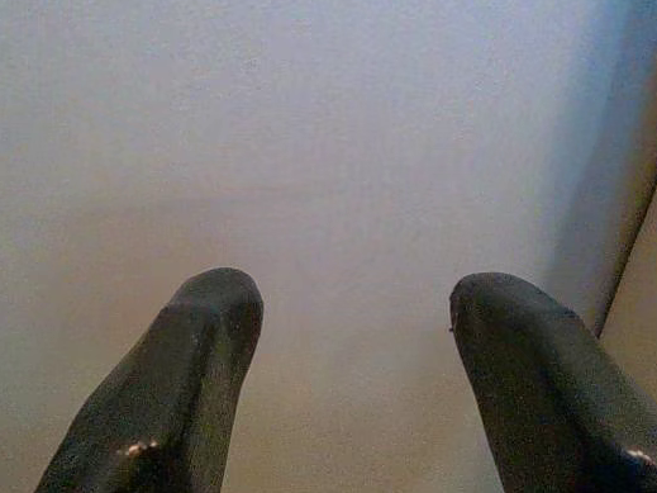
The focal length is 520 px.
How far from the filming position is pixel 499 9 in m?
0.39

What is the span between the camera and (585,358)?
2.70 inches

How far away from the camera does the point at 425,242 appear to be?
48.6cm

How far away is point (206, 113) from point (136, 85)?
0.05m

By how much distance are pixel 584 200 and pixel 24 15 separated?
1.586 ft

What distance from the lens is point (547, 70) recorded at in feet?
1.38

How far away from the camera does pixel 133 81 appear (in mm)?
367

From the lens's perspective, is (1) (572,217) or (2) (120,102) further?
(1) (572,217)

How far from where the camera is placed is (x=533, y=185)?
0.47 metres

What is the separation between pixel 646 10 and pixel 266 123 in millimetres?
307

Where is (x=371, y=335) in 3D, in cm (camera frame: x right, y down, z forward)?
(4.4, 9.2, 53.2)

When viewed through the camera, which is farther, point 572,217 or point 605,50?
point 572,217

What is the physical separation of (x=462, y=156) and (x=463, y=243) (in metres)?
0.09

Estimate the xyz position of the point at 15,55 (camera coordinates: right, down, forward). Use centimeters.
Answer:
(-21.5, -13.1, 34.5)

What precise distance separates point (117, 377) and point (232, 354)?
20 mm

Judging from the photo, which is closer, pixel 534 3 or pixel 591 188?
pixel 534 3

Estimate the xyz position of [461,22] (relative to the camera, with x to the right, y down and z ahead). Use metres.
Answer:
(0.100, -0.170, 0.389)

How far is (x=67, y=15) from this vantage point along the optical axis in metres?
0.34

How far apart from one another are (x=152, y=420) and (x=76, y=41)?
1.192 ft

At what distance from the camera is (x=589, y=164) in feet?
1.54

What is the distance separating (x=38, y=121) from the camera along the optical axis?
14.53 inches
